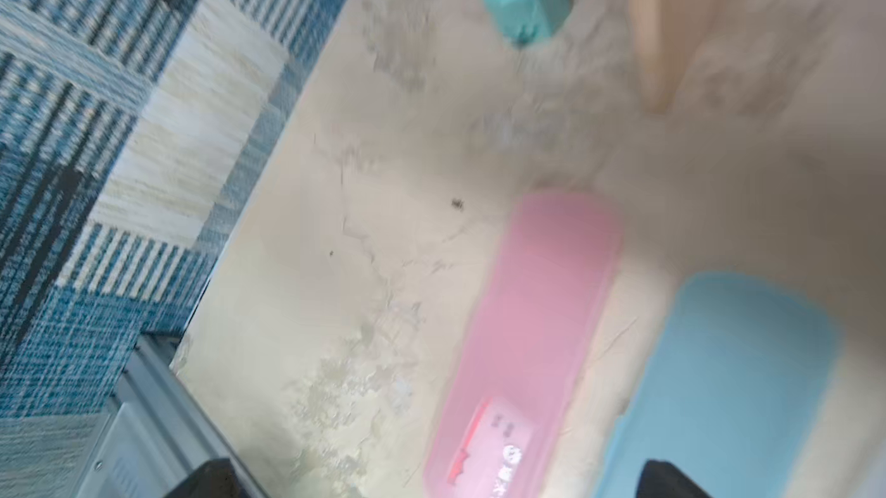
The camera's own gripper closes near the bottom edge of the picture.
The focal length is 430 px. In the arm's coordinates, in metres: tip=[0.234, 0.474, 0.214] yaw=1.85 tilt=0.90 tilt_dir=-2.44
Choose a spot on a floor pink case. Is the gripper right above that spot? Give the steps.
Floor pink case: pixel (532, 324)
Going straight down, the gripper lands at: (585, 435)
Error right in the image ≈ -0.028 m
Error up in the image ≈ 0.066 m
Image right, in the arm's axes = (cos(yaw), sin(yaw)) = (cos(1.85), sin(1.85)) = (-0.276, 0.961)
Image up, in the arm's axes = (-sin(yaw), cos(yaw)) = (-0.961, -0.276)
Move = error right × image right + error up × image up = -0.028 × (-0.276, 0.961) + 0.066 × (-0.961, -0.276) = (-0.056, -0.045) m
Goal = tip + move = (0.234, 0.474) + (-0.056, -0.045) = (0.178, 0.429) m
Distance to move = √((-0.056)² + (-0.045)²) = 0.072 m
Lined up (within 0.02 m)? 0.072 ≥ 0.02, so no
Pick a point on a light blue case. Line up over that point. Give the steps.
Light blue case: pixel (727, 398)
Going straight down, the gripper lands at: (585, 435)
Error right in the image ≈ 0.078 m
Error up in the image ≈ 0.021 m
Image right, in the arm's axes = (cos(yaw), sin(yaw)) = (cos(1.85), sin(1.85)) = (-0.276, 0.961)
Image up, in the arm's axes = (-sin(yaw), cos(yaw)) = (-0.961, -0.276)
Move = error right × image right + error up × image up = 0.078 × (-0.276, 0.961) + 0.021 × (-0.961, -0.276) = (-0.042, 0.069) m
Goal = tip + move = (0.234, 0.474) + (-0.042, 0.069) = (0.192, 0.543) m
Distance to move = √((-0.042)² + 0.069²) = 0.081 m
Lined up to begin with (within 0.02 m)? 0.081 ≥ 0.02, so no
